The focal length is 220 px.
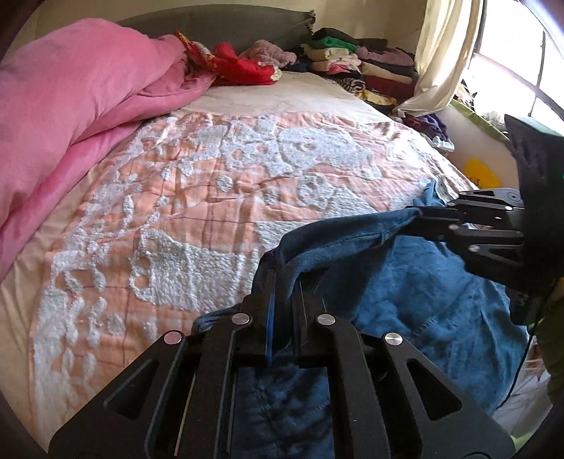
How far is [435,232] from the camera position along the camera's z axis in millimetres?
138

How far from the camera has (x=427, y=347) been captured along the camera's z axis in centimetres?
13.7

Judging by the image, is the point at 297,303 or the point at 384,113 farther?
the point at 384,113

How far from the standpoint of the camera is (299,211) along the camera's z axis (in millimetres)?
252

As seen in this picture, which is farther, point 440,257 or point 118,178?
point 118,178

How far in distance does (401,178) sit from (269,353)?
0.405 meters

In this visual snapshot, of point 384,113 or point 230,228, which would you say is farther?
point 384,113

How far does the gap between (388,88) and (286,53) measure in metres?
0.848

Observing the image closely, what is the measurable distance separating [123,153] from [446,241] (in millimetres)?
479

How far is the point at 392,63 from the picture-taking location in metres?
1.227

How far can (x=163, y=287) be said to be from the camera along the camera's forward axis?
0.547 feet

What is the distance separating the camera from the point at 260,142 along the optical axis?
364 mm

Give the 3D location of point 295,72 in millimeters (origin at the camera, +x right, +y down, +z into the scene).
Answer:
(96, -1049, 1222)

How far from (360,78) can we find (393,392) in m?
1.761

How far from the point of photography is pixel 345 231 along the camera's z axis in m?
0.132

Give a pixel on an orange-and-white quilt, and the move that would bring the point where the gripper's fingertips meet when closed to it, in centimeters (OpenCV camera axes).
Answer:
(211,197), offset (-8.1, -6.7, 11.2)

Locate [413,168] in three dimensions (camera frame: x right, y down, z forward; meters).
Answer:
(0.295, -0.126, 0.409)

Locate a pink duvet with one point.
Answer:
(71, 117)

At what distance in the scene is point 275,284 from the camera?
0.342 feet
